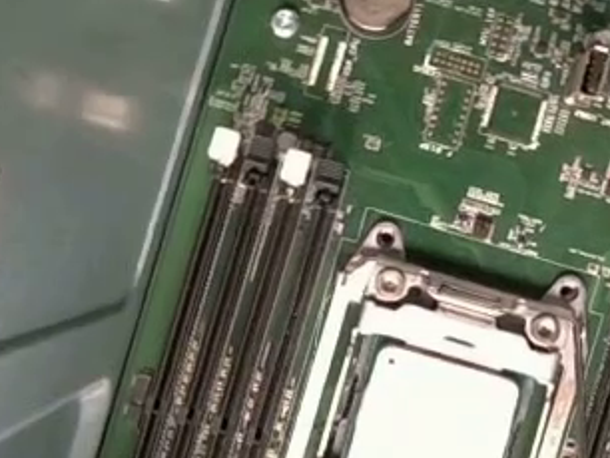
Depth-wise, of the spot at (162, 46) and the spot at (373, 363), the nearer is the spot at (162, 46).
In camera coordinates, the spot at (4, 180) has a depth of 14 cm.
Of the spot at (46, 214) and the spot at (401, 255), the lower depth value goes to the spot at (46, 214).
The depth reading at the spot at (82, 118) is 16 cm.
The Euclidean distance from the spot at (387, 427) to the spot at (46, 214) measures 11 cm.
